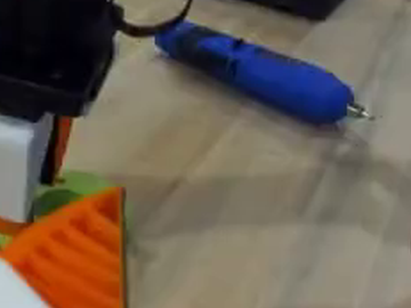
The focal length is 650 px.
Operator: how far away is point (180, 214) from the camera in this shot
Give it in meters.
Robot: 0.46 m
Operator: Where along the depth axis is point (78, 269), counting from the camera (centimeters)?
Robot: 16 cm
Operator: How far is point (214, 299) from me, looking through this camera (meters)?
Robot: 0.39 m
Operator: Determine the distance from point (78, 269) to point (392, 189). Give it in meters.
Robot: 0.41 m
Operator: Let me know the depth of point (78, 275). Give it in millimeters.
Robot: 158 mm
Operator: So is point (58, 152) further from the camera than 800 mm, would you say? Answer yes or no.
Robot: no
